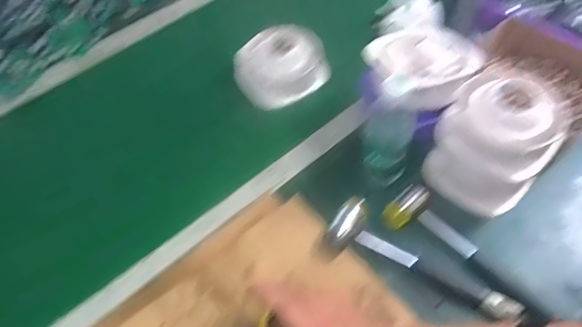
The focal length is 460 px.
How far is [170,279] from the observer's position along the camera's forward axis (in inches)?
23.99

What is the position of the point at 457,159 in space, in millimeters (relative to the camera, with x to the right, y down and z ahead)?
(227, -5, 627)

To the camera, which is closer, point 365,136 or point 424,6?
point 365,136

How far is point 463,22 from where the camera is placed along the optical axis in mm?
887

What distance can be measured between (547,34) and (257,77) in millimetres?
480

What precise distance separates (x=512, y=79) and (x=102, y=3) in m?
0.738

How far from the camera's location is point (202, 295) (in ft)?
1.923

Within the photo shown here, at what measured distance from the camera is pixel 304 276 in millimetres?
597

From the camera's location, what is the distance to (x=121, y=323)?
0.578 metres

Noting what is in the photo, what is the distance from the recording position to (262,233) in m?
0.638

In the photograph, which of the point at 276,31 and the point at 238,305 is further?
the point at 276,31

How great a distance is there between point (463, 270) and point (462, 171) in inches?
5.24

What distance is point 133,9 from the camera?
0.914 meters

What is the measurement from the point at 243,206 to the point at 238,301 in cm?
13.9

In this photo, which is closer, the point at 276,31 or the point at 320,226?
the point at 320,226

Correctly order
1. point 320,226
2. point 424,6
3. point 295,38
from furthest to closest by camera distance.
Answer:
point 424,6 > point 295,38 > point 320,226

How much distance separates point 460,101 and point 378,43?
151mm

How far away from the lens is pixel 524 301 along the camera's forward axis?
582 millimetres

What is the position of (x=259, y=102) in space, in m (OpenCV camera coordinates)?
(-0.055, -0.106, 0.804)

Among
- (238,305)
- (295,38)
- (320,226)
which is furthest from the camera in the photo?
(295,38)

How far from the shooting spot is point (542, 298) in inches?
23.15

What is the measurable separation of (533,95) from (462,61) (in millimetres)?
120

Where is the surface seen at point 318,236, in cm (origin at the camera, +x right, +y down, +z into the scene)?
(3.8, 10.0, 63.2)
